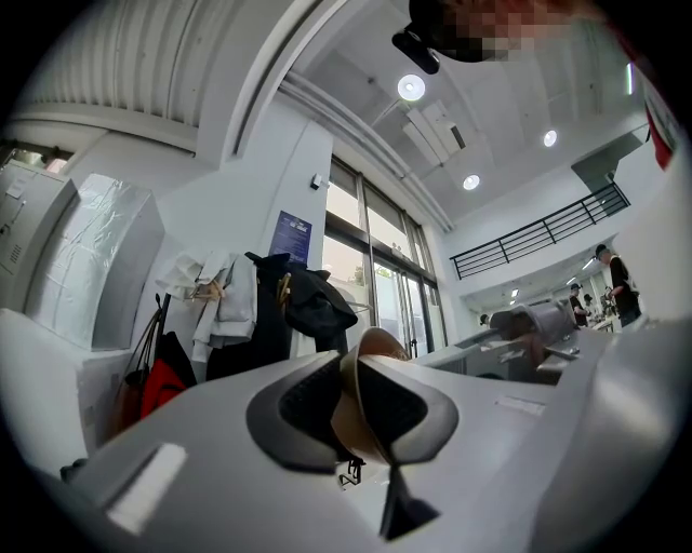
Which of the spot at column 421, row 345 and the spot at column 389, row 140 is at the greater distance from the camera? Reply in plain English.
The spot at column 389, row 140, by depth.
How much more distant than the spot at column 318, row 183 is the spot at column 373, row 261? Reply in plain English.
Roughly 2.5 feet.
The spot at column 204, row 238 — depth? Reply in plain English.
The camera is 2.7 feet from the spot at column 204, row 238.
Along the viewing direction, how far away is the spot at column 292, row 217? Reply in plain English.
It's roughly 4.4 feet from the lens.
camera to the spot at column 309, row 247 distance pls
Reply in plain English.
About 4.4 feet.
